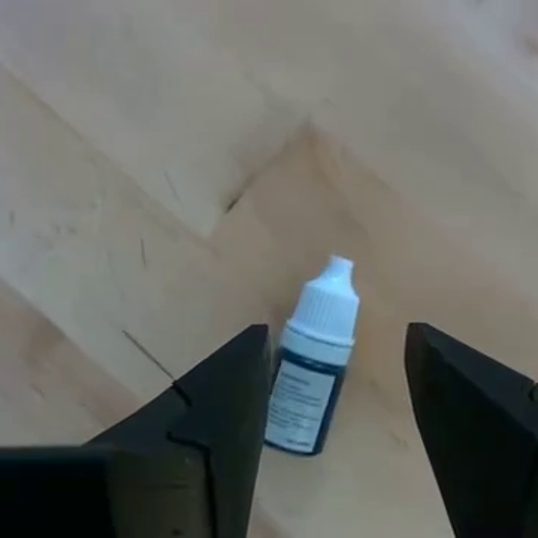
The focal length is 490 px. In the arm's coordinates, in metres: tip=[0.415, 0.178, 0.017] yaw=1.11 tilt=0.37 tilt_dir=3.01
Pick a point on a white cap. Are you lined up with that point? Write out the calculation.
White cap: pixel (326, 308)
Spot straight below the gripper: (351, 344)
Gap right in the picture ≈ -0.006 m
Gap up in the picture ≈ 0.008 m
Picture right, in the arm's axes = (cos(yaw), sin(yaw)) = (cos(1.11), sin(1.11)) = (0.445, 0.896)
Picture up, in the arm's axes = (-sin(yaw), cos(yaw)) = (-0.896, 0.445)
Move = gap right × picture right + gap up × picture up = -0.006 × (0.445, 0.896) + 0.008 × (-0.896, 0.445) = (-0.010, -0.002) m
Target = tip + move = (0.415, 0.178) + (-0.010, -0.002) = (0.405, 0.176) m
Distance to move = √((-0.010)² + (-0.002)²) = 0.010 m
Lined up (within 0.02 m)? 0.010 < 0.02, so yes
